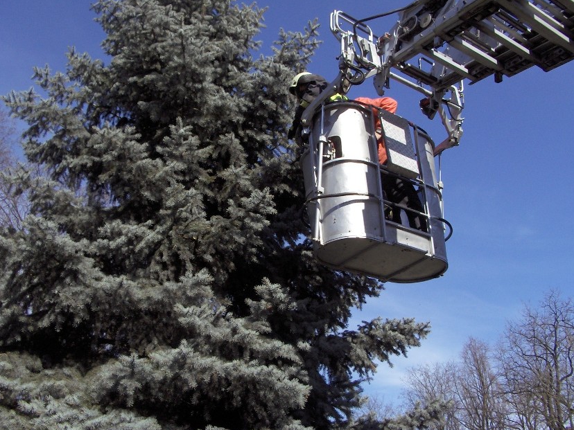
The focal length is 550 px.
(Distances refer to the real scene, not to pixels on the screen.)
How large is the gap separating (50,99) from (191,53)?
2084 mm

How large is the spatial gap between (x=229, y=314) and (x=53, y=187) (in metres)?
2.73

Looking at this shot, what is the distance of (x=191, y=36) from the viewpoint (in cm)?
734

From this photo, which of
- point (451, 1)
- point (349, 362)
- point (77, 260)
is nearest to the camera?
point (451, 1)

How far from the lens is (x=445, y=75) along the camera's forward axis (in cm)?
659

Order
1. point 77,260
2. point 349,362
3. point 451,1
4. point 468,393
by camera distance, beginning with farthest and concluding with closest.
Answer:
point 468,393 > point 349,362 > point 77,260 > point 451,1

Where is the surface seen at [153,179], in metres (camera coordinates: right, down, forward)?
(-1.73, -0.46, 7.18)

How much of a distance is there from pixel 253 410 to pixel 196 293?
5.14 feet

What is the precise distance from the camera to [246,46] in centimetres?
988

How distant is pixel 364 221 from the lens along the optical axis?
5414 mm

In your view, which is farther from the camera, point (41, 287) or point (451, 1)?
point (41, 287)

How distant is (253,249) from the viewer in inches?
291

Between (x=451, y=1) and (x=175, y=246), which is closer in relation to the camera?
(x=451, y=1)

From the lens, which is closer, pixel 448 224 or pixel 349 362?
pixel 448 224

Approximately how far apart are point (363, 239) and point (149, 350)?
10.1ft

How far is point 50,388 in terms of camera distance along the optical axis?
19.2 feet

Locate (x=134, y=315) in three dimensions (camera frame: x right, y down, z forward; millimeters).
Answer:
(-1878, 1235, 6791)

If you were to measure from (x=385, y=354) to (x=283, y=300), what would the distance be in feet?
7.03

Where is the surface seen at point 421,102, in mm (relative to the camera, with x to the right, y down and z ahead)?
(1684, -1409, 6963)

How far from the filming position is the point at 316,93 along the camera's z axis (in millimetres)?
6773

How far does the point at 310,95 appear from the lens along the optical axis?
680 cm

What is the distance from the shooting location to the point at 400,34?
5.87 m

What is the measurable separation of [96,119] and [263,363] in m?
5.17
